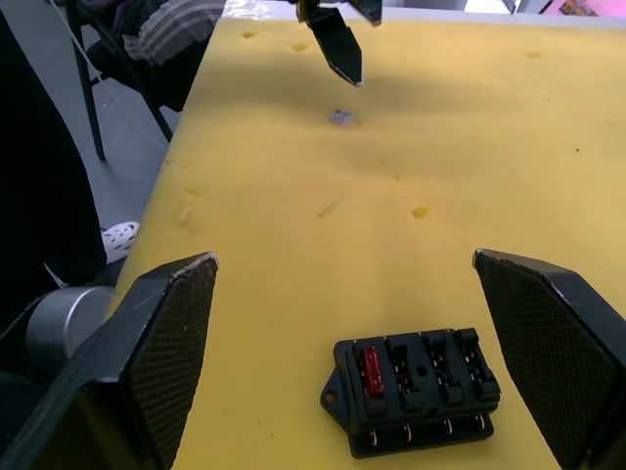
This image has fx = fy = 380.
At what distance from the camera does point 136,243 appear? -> The depth is 22.6 cm.
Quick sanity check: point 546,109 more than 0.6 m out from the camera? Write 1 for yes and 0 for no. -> 0
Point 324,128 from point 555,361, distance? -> Straight line: 25.9 cm.
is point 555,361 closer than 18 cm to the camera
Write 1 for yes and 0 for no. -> 1
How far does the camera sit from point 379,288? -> Depth: 21.4 cm.
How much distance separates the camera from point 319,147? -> Maybe 29.0 cm.
